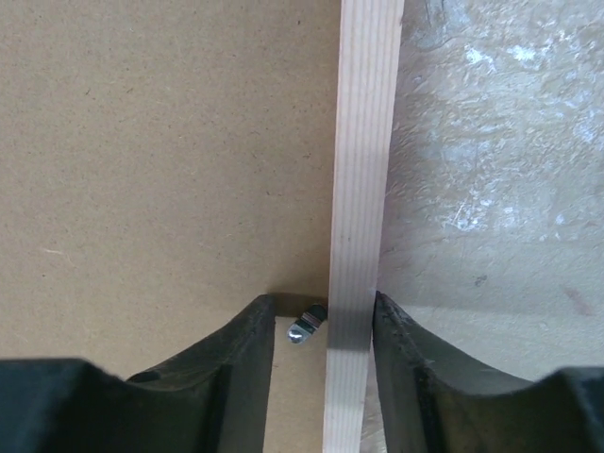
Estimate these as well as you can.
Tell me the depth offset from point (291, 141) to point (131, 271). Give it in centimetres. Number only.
3.2

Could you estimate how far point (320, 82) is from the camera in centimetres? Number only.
12.5

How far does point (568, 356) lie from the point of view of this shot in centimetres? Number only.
15.0

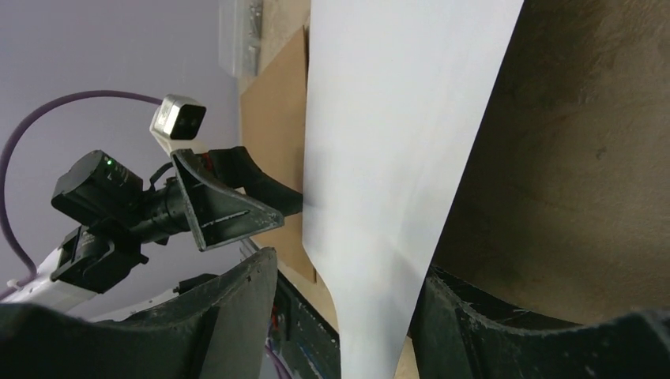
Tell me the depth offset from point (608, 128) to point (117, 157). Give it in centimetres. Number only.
59.9

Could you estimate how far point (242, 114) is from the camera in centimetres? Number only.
73.6

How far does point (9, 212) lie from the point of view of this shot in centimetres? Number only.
66.1

